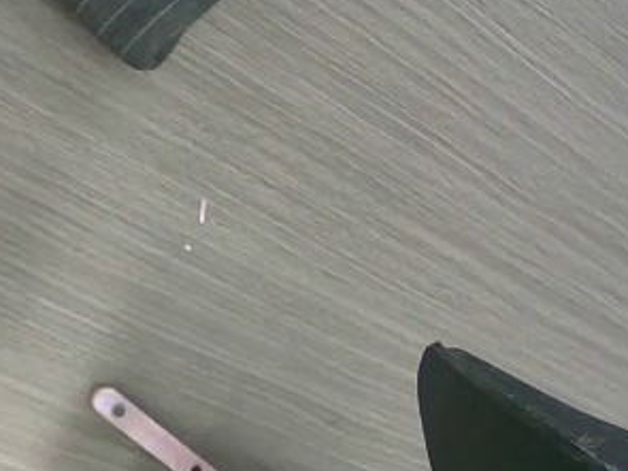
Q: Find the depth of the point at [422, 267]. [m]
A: 0.430
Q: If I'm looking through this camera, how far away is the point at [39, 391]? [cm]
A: 33.2
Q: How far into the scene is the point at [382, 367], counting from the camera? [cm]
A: 41.7
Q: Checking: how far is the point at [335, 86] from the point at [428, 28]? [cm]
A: 6.3
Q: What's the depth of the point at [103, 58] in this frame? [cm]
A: 34.6
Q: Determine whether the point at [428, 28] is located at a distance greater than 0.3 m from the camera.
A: Yep
